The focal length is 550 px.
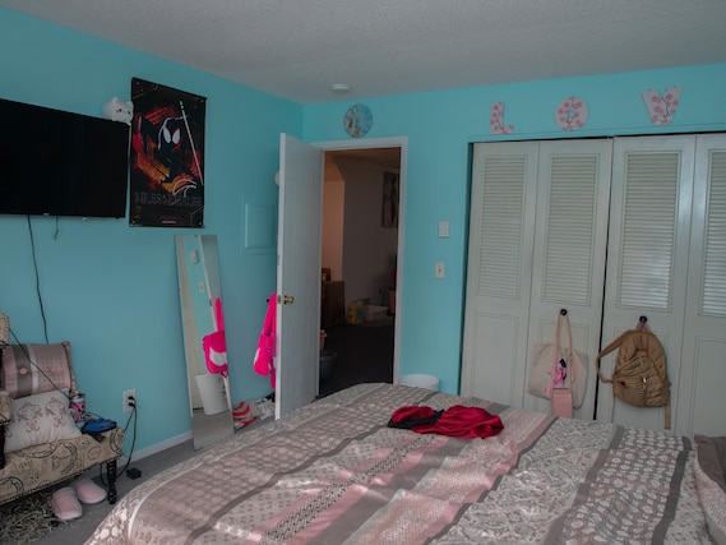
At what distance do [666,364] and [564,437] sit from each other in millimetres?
1493

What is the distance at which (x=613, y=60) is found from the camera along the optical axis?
302 centimetres

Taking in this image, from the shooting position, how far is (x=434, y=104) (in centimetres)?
381

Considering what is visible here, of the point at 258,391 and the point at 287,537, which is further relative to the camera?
the point at 258,391

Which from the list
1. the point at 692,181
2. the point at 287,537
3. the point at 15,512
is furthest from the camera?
the point at 692,181

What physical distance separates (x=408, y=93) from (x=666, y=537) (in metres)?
3.18

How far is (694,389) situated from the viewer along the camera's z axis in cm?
313

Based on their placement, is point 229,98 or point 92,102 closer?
point 92,102

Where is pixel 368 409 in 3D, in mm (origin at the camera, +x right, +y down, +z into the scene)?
(22, 578, 2342)

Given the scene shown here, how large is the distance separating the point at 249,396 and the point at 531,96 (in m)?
2.82

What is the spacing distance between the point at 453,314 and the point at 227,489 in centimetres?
247

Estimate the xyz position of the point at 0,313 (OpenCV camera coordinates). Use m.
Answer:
(-1.47, 0.17, 2.26)

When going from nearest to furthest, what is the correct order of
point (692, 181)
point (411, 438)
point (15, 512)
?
point (411, 438) < point (15, 512) < point (692, 181)

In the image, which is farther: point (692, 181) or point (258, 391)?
point (258, 391)

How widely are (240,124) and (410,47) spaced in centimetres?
142

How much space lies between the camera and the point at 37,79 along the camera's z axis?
266cm

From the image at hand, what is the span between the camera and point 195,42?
9.68ft

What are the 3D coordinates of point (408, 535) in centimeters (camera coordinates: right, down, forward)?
(12, 66, 139)

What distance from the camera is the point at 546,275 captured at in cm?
352

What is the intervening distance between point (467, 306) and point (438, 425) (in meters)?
1.76

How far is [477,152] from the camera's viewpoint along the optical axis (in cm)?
372

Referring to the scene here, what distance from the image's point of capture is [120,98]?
3034 mm

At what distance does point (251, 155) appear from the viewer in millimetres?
3921
